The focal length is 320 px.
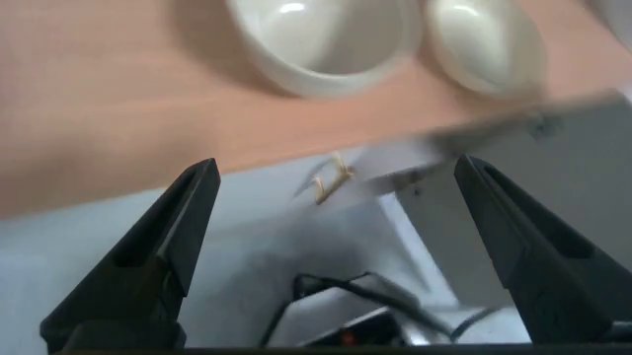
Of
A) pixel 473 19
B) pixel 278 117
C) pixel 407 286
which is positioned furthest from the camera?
pixel 407 286

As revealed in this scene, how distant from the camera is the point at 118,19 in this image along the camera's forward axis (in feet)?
0.848

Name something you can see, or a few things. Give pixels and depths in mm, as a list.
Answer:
- deep bowl (327,40): 305 mm
- shallow bowl (484,44): 378 mm

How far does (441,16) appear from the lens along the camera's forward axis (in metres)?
0.355

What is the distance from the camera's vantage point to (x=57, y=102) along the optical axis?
0.775 feet

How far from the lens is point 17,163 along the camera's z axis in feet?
0.693

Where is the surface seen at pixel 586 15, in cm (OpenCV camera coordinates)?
(39.4, -24.3, 46.4)

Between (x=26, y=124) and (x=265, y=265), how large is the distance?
2.769ft

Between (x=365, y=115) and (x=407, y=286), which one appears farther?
(x=407, y=286)

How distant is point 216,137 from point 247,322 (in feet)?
2.753

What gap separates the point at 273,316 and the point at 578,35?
0.956 meters

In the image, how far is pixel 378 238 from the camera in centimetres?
115.5

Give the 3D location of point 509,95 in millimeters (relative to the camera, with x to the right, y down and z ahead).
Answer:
(214, -97, 354)

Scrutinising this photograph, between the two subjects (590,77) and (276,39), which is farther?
(590,77)

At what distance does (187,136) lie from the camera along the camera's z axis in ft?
0.859

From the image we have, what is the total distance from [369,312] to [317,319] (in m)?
0.141

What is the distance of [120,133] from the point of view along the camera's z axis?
0.811 feet

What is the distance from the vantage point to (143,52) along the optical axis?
262 millimetres
